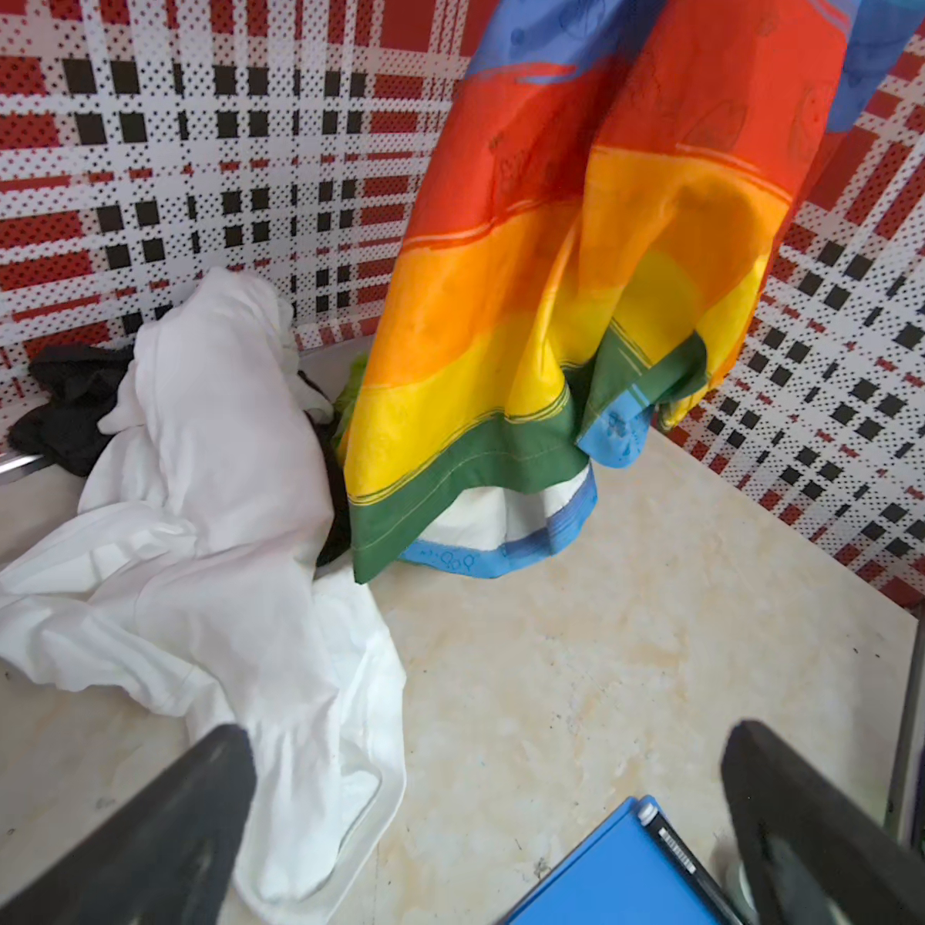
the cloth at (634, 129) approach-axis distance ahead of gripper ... 16.7 centimeters
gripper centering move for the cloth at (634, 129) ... right 5.9 centimeters, up 10.3 centimeters
